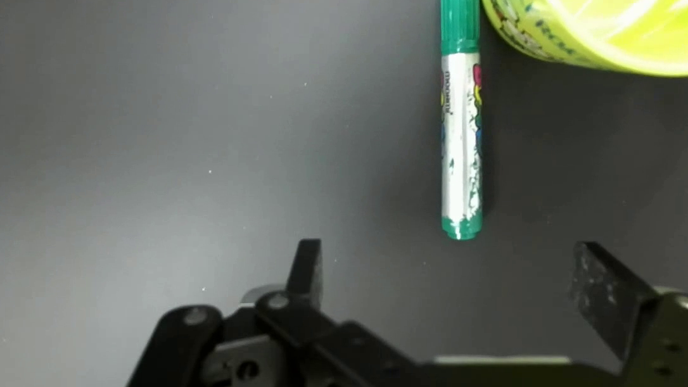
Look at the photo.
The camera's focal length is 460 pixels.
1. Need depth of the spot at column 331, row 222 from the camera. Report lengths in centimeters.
approx. 25.0 cm
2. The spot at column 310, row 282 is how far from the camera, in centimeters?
approx. 12.7 cm
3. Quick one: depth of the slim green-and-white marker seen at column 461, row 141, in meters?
approx. 0.208 m
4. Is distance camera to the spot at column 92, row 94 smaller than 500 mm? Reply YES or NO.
YES
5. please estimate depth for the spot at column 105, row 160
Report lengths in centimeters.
approx. 25.4 cm
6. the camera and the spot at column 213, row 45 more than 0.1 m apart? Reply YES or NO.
YES
